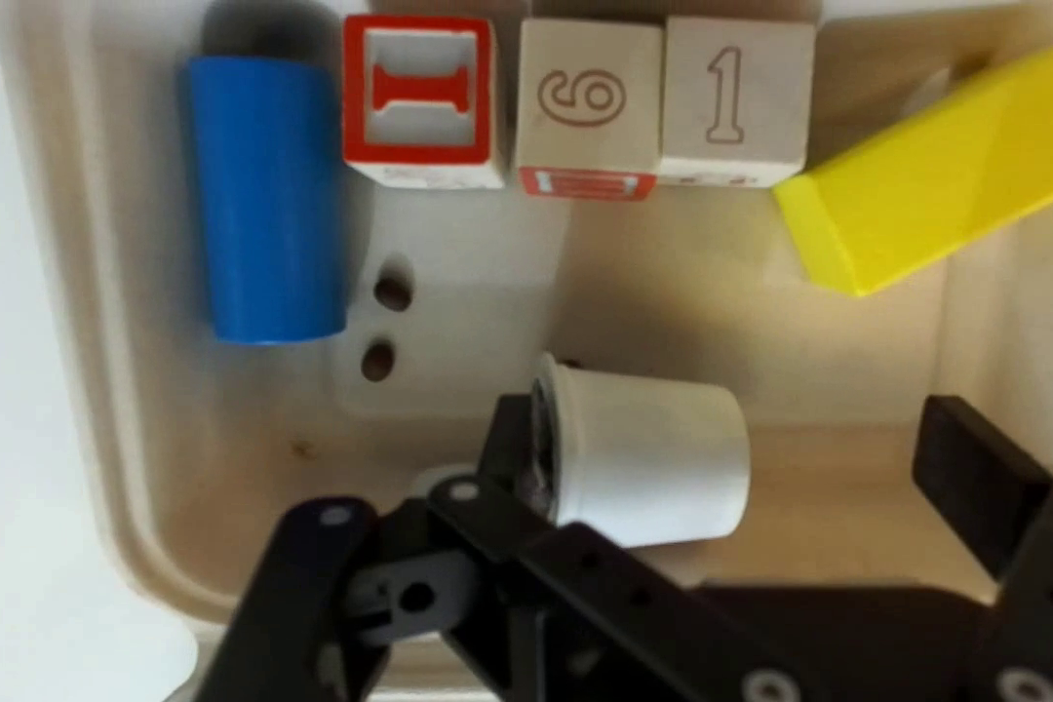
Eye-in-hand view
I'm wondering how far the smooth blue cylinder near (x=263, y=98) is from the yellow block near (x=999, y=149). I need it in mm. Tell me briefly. 155 mm
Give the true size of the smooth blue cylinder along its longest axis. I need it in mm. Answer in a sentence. It's about 61 mm long.
